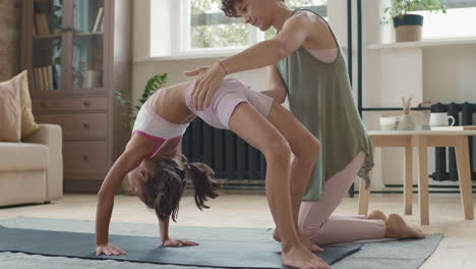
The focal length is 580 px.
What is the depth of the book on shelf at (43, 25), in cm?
484.8
